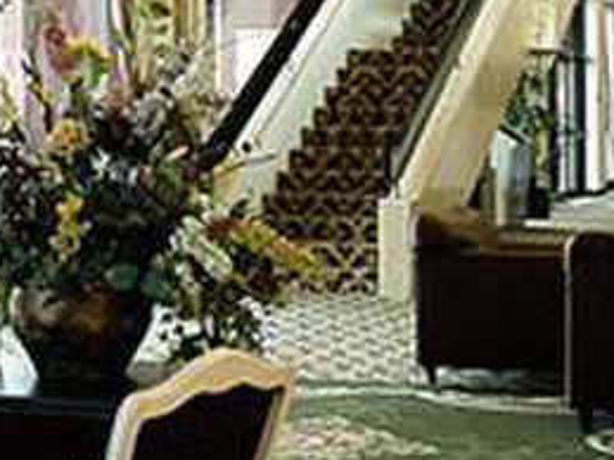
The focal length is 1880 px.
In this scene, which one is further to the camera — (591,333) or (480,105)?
(480,105)

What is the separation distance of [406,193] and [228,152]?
8.87 metres

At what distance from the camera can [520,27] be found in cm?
1661

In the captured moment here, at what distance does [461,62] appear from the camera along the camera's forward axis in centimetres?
1520

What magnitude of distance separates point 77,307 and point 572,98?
75.8 ft

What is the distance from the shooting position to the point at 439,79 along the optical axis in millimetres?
14683

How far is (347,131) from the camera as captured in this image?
1574 cm

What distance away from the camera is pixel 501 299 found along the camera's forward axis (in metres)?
9.43

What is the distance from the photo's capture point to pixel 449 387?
964 cm

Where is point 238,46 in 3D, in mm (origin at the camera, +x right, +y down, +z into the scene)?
(-589, -1575, 16060)

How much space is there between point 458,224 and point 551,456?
6.95 ft

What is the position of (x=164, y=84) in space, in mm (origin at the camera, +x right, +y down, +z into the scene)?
(-357, -366, 4692)

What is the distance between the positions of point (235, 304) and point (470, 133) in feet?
35.4

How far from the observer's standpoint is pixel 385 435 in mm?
8264

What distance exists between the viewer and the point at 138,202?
464cm

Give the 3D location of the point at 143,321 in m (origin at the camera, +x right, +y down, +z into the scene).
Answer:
(-0.43, 0.24, 4.88)

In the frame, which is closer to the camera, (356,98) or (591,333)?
(591,333)

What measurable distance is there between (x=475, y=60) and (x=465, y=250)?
6264 mm

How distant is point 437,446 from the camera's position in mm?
7999

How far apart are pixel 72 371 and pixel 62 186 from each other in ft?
1.92
